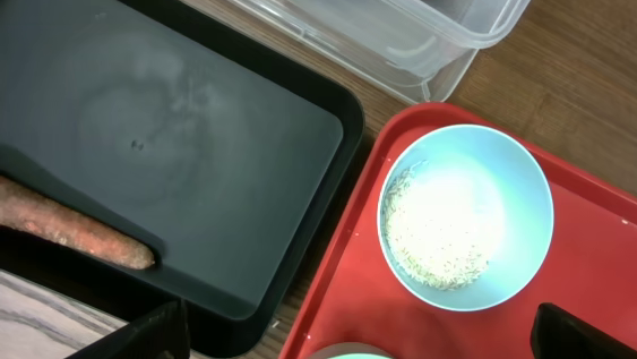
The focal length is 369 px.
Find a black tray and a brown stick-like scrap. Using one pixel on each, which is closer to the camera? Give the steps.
Black tray: at (194, 136), depth ~ 25.5 cm
Brown stick-like scrap: at (68, 228), depth ~ 22.6 cm
Compare the depths: 22.6 < 25.5
Closer to the camera: brown stick-like scrap
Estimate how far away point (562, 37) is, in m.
0.30
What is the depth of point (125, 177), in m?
0.25
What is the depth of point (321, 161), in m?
0.27
